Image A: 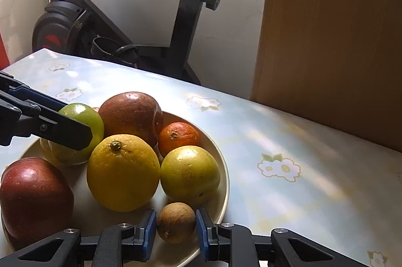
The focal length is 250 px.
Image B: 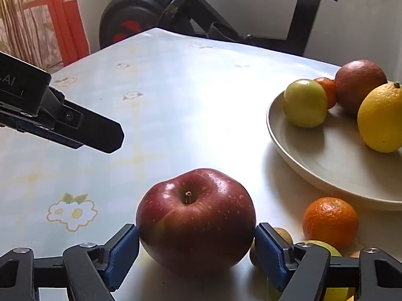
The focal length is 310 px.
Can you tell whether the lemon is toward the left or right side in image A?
Left.
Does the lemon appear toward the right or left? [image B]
Right.
